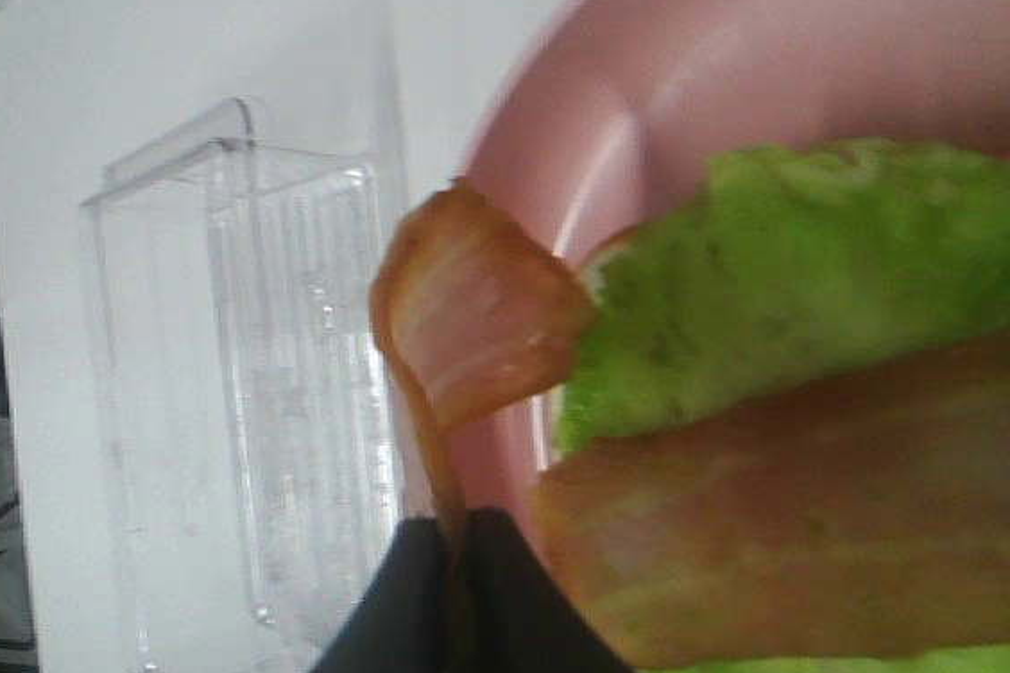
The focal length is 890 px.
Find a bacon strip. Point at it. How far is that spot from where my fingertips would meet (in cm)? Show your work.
Where the fingertips would meet: at (439, 579), depth ≈ 12.0 cm
Bacon strip: at (828, 518), depth ≈ 14.5 cm
Forward = object depth - fingertip depth = 14.5 - 12.0 = 2.5 cm
Right of the fingertips ≈ 6.2 cm
Down from the fingertips ≈ -0.4 cm
Distance = √(forward² + right² + down²) = √(2.5² + 6.2² + (-0.4)²) = 6.7 cm
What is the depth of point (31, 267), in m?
0.579
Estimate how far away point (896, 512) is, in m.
0.135
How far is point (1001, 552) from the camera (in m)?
0.124
